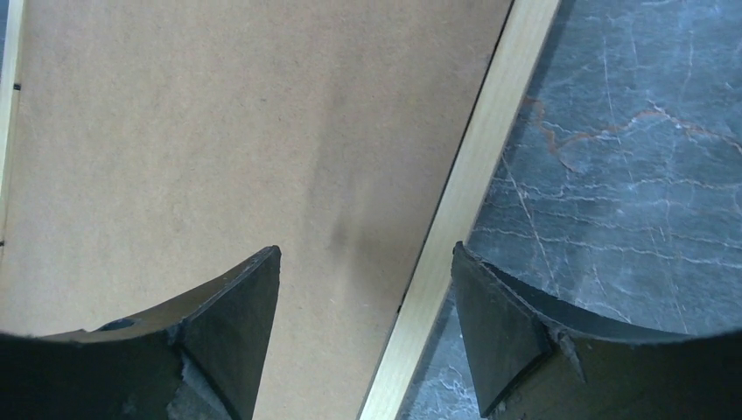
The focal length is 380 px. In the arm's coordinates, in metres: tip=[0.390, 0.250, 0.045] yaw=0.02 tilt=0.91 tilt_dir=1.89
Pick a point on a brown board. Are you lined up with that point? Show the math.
Brown board: pixel (238, 126)
Going straight down, the gripper lands at: (386, 245)
Offset right in the image ~ -0.081 m
Offset up in the image ~ 0.061 m
Image right, in the arm's axes = (cos(yaw), sin(yaw)) = (cos(0.02), sin(0.02)) = (1.000, 0.020)
Image up, in the arm's axes = (-sin(yaw), cos(yaw)) = (-0.020, 1.000)
Move = offset right * image right + offset up * image up = -0.081 * (1.000, 0.020) + 0.061 * (-0.020, 1.000) = (-0.082, 0.059) m
New position = tip + move = (0.390, 0.250) + (-0.082, 0.059) = (0.308, 0.309) m
Distance to move = sqrt((-0.082)**2 + 0.059**2) = 0.101 m
Lined up (within 0.02 m)? 0.101 >= 0.02, so no
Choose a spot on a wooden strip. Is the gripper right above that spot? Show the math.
Wooden strip: pixel (529, 19)
Going straight down, the gripper lands at: (386, 245)
Offset right in the image ~ 0.061 m
Offset up in the image ~ 0.091 m
Image right, in the arm's axes = (cos(yaw), sin(yaw)) = (cos(0.02), sin(0.02)) = (1.000, 0.020)
Image up, in the arm's axes = (-sin(yaw), cos(yaw)) = (-0.020, 1.000)
Move = offset right * image right + offset up * image up = 0.061 * (1.000, 0.020) + 0.091 * (-0.020, 1.000) = (0.059, 0.092) m
New position = tip + move = (0.390, 0.250) + (0.059, 0.092) = (0.449, 0.342) m
Distance to move = sqrt(0.059**2 + 0.092**2) = 0.109 m
Lined up (within 0.02 m)? 0.109 >= 0.02, so no
